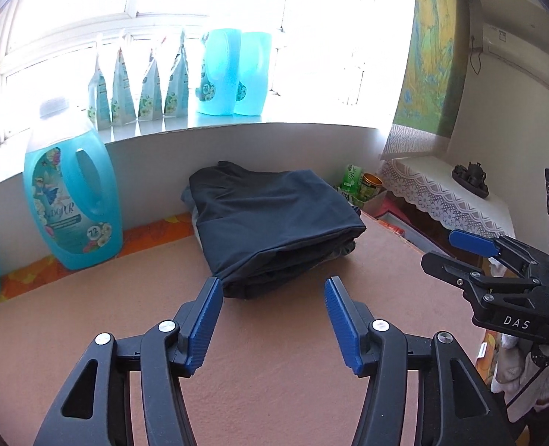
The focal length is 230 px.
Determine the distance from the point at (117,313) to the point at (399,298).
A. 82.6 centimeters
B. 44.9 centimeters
B. 44.9 centimeters
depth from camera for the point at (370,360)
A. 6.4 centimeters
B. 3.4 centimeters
A. 6.4 centimeters
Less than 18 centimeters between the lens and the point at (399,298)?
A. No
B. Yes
A. No
